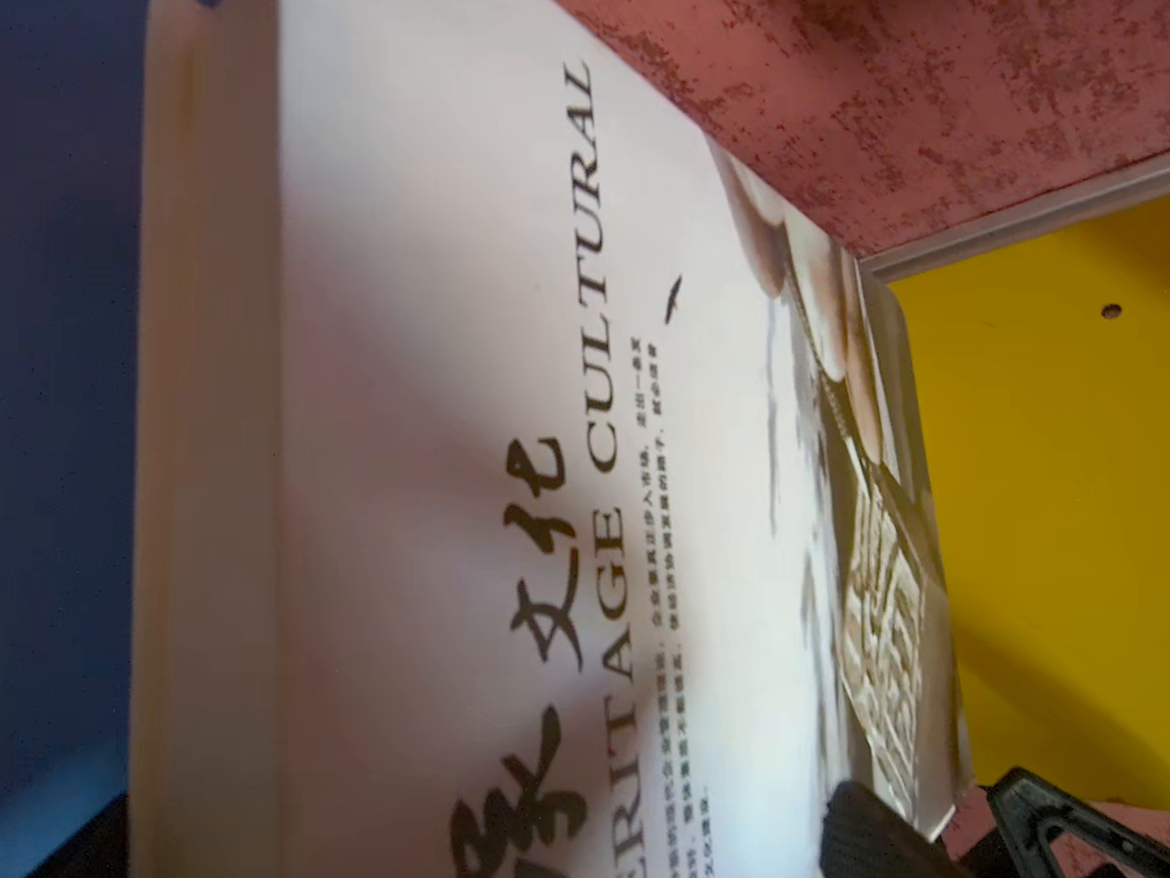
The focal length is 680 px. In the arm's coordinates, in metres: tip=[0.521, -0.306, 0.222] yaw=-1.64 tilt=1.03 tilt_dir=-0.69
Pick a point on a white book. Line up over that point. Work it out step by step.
White book: at (541, 616)
Going straight down, the gripper lands at: (491, 820)
Offset right in the image ~ -0.008 m, ignoring height (the point only appears right of the landing spot because of the viewpoint)
Offset up in the image ~ 0.026 m
Image right, in the arm's axes = (cos(yaw), sin(yaw)) = (cos(-1.64), sin(-1.64)) = (-0.069, -0.998)
Image up, in the arm's axes = (-sin(yaw), cos(yaw)) = (0.998, -0.069)
Move = offset right * image right + offset up * image up = -0.008 * (-0.069, -0.998) + 0.026 * (0.998, -0.069) = (0.026, 0.006) m
New position = tip + move = (0.521, -0.306) + (0.026, 0.006) = (0.547, -0.300) m
Length of the move = sqrt(0.026**2 + 0.006**2) = 0.027 m
Lined up to begin with (within 0.02 m)? 0.027 >= 0.02, so no
